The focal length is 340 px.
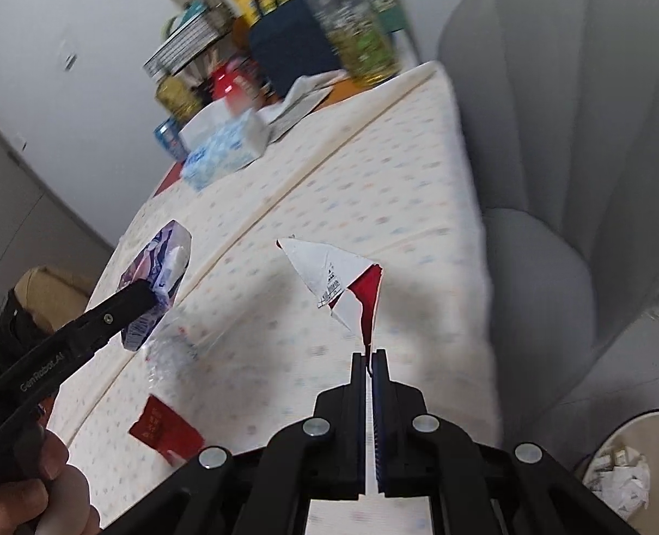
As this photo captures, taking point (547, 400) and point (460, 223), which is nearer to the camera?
point (460, 223)

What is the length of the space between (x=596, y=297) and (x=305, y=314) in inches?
17.14

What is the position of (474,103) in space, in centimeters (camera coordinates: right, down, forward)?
(23.5, -27.8, 47.2)

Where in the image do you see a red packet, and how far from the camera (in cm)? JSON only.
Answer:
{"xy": [164, 426], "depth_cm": 23.4}

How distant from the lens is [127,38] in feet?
2.525

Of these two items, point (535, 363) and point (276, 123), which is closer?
point (535, 363)

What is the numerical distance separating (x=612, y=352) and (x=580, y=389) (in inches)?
5.73

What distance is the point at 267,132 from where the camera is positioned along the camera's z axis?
501mm

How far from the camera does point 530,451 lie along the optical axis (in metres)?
0.056

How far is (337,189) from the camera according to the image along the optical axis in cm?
33.8

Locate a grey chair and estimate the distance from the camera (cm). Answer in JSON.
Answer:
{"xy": [581, 118], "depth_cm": 32.6}

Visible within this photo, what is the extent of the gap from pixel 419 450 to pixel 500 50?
549mm

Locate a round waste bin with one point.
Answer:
(658, 478)

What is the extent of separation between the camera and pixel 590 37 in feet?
0.808

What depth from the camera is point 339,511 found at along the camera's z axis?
0.511ft

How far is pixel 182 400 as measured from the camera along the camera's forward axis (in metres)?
0.270

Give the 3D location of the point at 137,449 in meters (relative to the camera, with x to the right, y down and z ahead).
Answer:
(-0.202, 0.182, 0.263)

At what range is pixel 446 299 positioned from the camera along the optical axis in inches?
8.15

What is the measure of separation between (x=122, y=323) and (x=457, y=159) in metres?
0.308

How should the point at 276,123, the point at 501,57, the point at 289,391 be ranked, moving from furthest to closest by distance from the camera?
the point at 276,123 > the point at 501,57 > the point at 289,391
